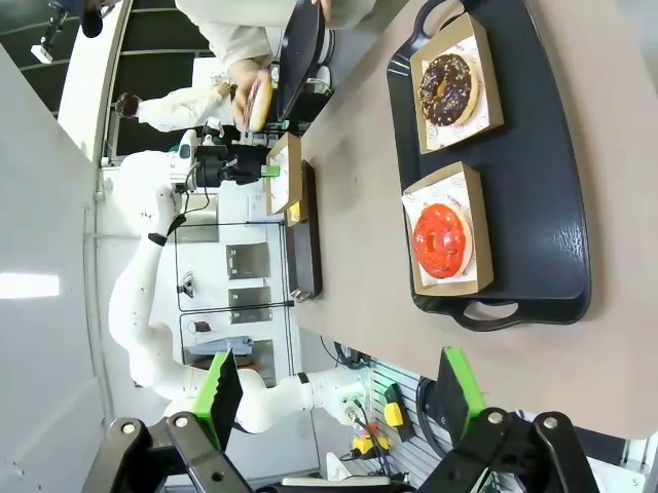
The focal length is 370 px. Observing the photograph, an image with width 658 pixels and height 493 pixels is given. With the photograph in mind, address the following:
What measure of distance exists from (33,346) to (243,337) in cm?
235.8

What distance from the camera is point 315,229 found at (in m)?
0.982

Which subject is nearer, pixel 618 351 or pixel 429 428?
pixel 618 351

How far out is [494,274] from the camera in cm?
38.9

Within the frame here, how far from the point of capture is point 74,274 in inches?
117.78

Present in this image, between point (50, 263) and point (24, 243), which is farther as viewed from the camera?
point (50, 263)

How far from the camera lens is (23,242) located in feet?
6.565

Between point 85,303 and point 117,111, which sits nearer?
point 117,111

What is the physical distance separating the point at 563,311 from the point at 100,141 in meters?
4.603

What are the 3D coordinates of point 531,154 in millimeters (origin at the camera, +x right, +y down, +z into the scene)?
(196, -100, 327)

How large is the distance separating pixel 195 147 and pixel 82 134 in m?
3.770

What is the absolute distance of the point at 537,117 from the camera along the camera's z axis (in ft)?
1.022

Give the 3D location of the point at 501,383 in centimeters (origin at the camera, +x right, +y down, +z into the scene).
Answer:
(19.3, 14.8, 38.3)

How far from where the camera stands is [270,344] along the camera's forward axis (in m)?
4.149

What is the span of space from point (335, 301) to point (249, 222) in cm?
348.9

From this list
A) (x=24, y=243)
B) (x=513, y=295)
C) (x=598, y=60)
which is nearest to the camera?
(x=598, y=60)

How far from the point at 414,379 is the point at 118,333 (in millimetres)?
676

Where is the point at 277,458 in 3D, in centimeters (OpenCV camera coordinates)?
(-68.8, 246.6, 402.2)

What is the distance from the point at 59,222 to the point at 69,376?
137.4 cm

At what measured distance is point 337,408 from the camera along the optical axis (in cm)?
106.2

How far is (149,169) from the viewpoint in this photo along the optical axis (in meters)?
0.713

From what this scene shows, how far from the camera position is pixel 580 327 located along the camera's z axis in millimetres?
285

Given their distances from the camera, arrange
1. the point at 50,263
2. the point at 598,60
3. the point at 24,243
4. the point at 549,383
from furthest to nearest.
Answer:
the point at 50,263, the point at 24,243, the point at 549,383, the point at 598,60
